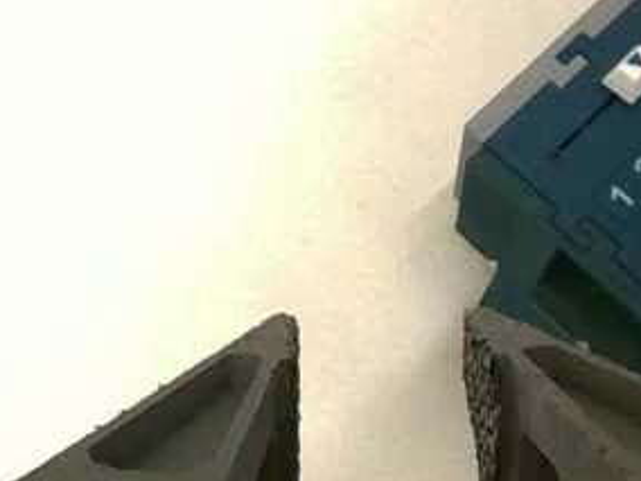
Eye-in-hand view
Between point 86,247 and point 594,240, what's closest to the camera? Point 594,240 sits closer.
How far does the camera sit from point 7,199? Roughly 46.7 centimetres.
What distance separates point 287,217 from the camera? Approximately 45.3 centimetres.
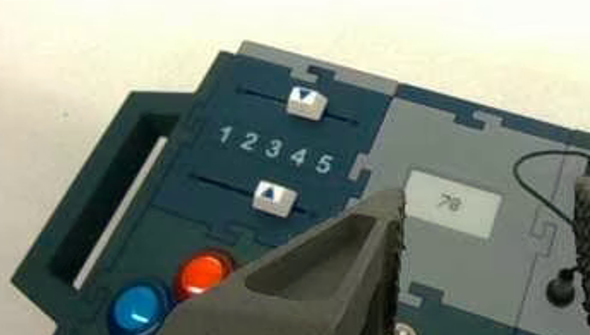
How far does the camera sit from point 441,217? Roughly 36.3 centimetres.
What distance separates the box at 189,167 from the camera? Approximately 41.0 centimetres.
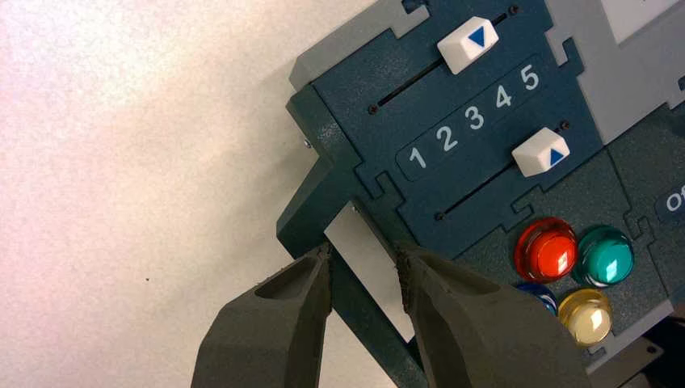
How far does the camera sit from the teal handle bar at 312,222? Roughly 13.3 centimetres.
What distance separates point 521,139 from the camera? Approximately 14.1 centimetres.
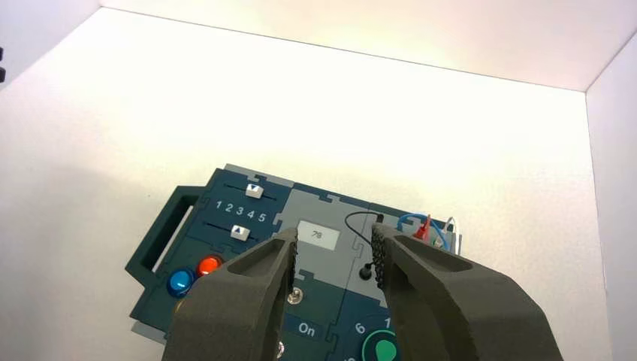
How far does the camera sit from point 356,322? Roughly 31.7 centimetres.
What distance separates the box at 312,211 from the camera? Approximately 38.5 centimetres.
